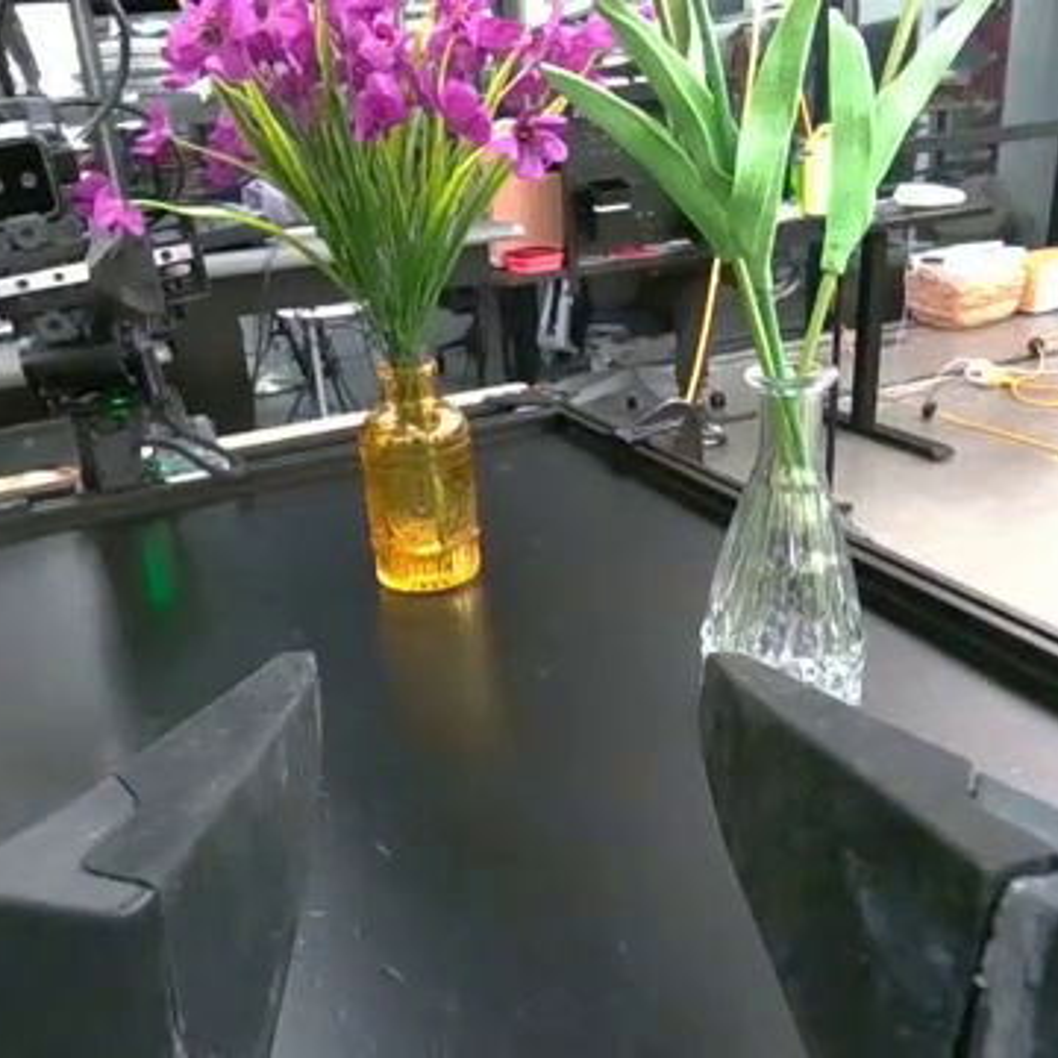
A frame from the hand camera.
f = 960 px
Q1. Seen from the camera, does reaching the yellow vase located at x=412, y=442 from its right put the hand between the broad leaf located at x=642, y=136 and the yellow vase located at x=412, y=442?
A1. Yes.

Q2. Along the camera's left-right direction, which way would the broad leaf located at x=642, y=136 have to move to get farther from the yellow vase located at x=412, y=442: right or left?
A2. Right.

Q3. With only the camera's flash lighting them and equally reflective surfaces, which should I tell someone will look dimmer, the yellow vase located at x=412, y=442 or the broad leaf located at x=642, y=136?
A3. The yellow vase.

